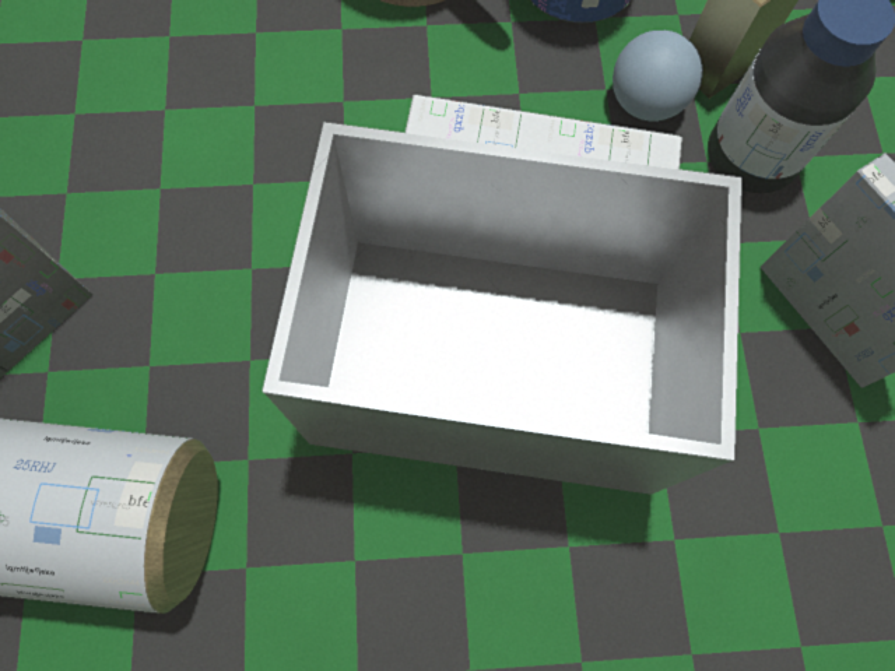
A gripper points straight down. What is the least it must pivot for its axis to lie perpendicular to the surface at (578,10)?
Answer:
90°
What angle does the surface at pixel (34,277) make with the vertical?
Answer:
0°
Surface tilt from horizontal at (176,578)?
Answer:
90°
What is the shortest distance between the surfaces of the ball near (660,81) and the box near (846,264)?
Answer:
8cm
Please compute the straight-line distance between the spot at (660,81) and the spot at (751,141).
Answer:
5cm
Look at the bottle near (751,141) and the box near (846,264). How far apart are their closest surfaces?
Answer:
3cm
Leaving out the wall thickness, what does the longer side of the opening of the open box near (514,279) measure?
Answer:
15cm
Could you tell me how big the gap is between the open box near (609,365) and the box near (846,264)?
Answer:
5cm
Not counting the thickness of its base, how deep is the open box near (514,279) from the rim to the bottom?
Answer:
9cm
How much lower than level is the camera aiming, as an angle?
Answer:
72°
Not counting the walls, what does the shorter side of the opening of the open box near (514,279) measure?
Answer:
9cm
